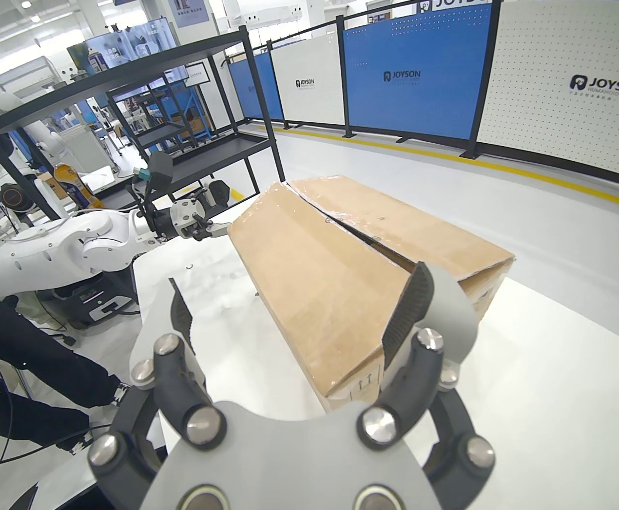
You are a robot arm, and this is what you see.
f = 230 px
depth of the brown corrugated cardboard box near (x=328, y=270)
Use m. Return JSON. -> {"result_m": 0.25}
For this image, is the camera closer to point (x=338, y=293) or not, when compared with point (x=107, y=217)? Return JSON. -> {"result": true}
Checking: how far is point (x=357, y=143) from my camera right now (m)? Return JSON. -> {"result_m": 2.72}
